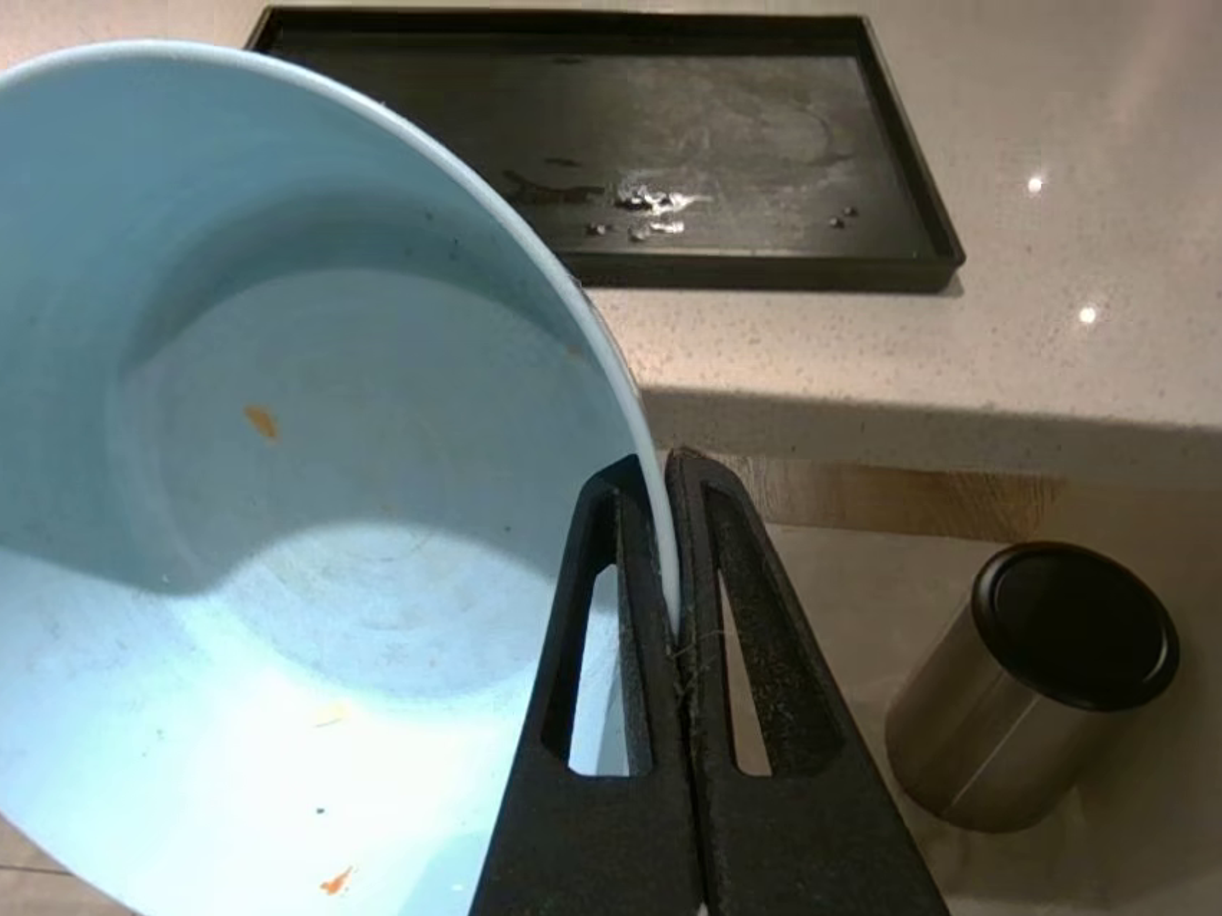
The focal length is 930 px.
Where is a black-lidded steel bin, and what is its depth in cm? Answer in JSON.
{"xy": [1028, 689], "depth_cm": 91.5}
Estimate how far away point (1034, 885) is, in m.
1.086
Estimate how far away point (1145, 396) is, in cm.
38.8
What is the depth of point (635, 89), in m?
0.533
